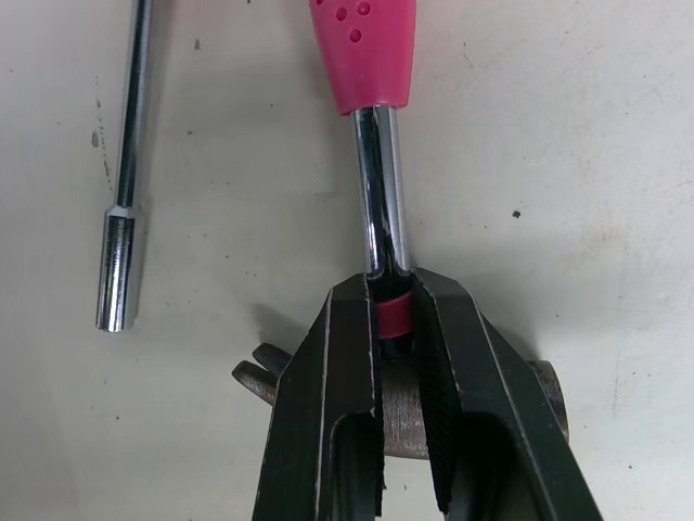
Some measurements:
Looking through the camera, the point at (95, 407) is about 123 millimetres away.
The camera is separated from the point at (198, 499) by 123 millimetres.
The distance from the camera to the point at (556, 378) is 92 millimetres.
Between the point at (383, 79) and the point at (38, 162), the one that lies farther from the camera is the point at (38, 162).
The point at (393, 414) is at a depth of 88 millimetres.
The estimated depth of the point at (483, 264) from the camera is 95 millimetres.
